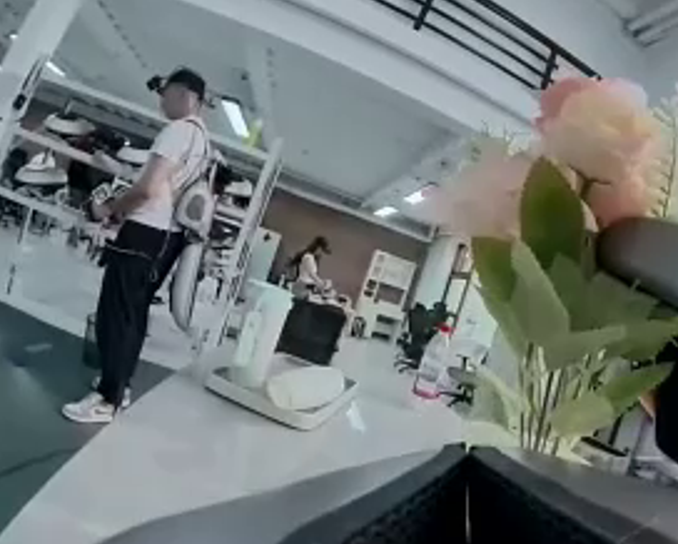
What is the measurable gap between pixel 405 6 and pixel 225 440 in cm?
346.3

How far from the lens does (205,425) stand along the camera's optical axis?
0.58m

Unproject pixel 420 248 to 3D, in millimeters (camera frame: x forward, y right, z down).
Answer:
(7072, 1514, -456)

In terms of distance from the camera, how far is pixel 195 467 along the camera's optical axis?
18.16 inches

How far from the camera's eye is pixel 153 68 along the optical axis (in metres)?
4.52

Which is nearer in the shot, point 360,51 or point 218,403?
point 218,403

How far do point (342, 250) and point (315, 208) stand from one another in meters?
1.00

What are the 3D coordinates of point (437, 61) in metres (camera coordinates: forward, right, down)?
(2.600, 0.671, -1.628)

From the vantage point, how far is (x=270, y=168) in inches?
104.75

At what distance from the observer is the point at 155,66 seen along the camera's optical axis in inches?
173.75

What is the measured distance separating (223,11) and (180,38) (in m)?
1.24

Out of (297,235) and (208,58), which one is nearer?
(208,58)

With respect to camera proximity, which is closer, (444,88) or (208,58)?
(444,88)

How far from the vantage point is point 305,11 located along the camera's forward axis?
2.54 m

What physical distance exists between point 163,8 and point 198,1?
1.717 feet

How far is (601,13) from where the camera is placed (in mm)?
3088

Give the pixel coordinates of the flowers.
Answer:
[574,173]

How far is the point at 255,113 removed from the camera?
15.262 ft
